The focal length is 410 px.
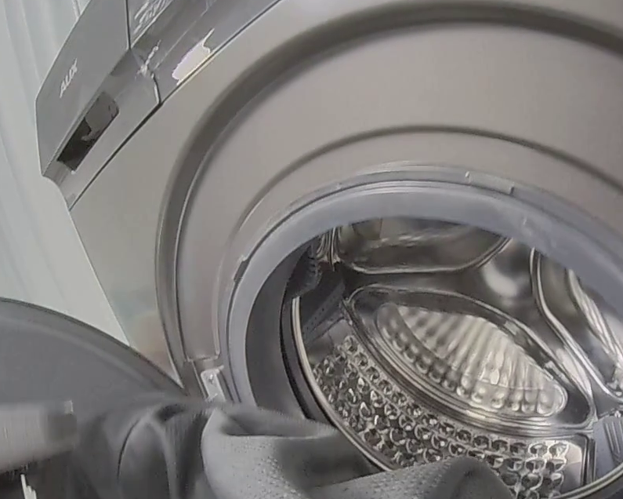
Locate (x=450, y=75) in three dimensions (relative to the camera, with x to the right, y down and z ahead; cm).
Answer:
(5.6, -7.5, 16.0)

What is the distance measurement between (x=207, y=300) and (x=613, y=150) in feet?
0.928

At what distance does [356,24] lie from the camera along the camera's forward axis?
17.2 cm

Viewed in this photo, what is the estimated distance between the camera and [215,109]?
234mm

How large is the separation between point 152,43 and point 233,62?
2.68 inches

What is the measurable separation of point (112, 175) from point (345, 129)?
216mm

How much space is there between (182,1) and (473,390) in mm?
555

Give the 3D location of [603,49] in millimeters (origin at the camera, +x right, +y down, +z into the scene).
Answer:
(103, -77, 118)

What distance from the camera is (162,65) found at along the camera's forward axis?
245mm

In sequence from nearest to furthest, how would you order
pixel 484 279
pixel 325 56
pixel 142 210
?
1. pixel 325 56
2. pixel 142 210
3. pixel 484 279

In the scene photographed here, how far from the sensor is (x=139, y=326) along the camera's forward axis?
0.383 metres

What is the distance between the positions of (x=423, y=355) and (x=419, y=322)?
0.056 meters

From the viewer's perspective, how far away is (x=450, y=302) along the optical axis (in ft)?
1.663

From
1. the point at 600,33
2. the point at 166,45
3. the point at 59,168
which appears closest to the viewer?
the point at 600,33

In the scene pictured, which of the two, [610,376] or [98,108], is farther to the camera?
[610,376]

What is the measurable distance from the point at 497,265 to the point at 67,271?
5.464 feet

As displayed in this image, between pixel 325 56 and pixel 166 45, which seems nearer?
pixel 325 56

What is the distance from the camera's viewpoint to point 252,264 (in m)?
0.260

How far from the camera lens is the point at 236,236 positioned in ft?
0.898

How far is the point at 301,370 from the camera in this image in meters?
0.375

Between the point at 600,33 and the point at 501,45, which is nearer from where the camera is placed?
the point at 600,33

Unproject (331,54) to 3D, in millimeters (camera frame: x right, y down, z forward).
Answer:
(7, -94, 188)

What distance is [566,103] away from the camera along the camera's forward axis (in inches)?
5.33
